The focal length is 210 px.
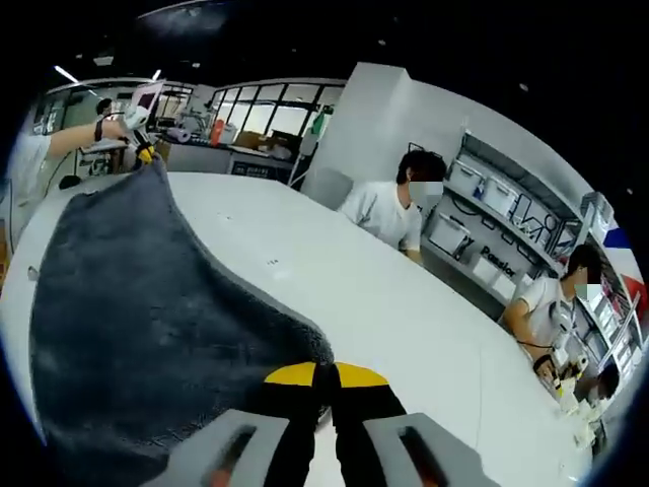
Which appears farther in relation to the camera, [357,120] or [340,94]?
[340,94]

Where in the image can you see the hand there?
[115,130]

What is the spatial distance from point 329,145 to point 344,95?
75.4 cm

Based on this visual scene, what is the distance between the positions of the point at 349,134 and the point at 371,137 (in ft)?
0.955

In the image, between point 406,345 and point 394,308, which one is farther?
point 394,308

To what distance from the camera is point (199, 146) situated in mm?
1547

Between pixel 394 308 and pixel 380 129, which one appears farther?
pixel 380 129

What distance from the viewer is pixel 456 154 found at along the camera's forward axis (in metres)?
1.798

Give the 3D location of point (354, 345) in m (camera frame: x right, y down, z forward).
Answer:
(0.042, 0.132, 0.311)

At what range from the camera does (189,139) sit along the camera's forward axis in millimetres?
1535

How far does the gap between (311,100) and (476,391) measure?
4379 mm

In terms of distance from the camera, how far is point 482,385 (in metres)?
0.305

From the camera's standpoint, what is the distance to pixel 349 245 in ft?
2.240

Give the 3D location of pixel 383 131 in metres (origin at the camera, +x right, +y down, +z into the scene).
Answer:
(0.669, -1.515, 2.128)

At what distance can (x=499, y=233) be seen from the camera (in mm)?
1796

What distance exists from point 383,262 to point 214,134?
2.322 metres

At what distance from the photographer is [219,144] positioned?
75.69 inches

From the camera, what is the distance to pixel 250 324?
0.466ft

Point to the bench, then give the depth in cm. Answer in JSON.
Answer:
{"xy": [390, 315], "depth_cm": 42.4}
